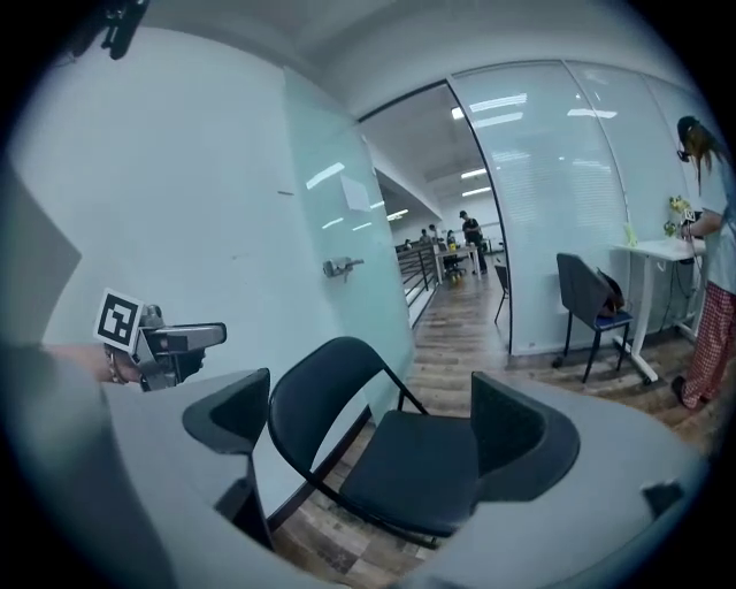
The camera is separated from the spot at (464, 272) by 179.2 in.
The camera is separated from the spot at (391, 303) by 51.1 in.
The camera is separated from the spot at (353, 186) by 40.6 in.
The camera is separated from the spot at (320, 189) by 32.8 in.
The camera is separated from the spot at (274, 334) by 24.5 in.
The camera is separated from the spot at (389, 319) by 48.5 in.
